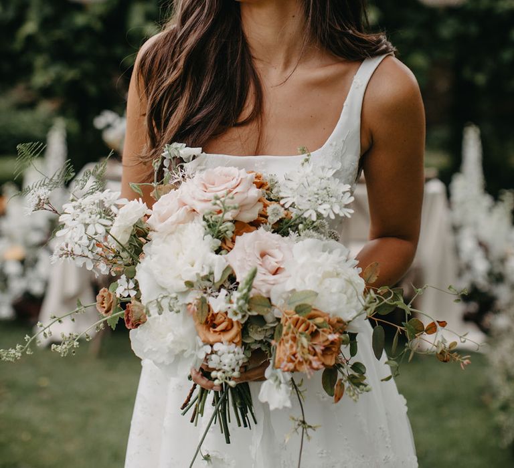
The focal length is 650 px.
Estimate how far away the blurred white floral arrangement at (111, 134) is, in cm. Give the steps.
Edge pixels: (111, 110), (111, 149)
Real span ≈ 29.8 cm
Span in pixels = 149 - 110 = 39 px
Depth = focal length · real span / span in pixels = 650 · 29.8 / 39 = 496.7 cm
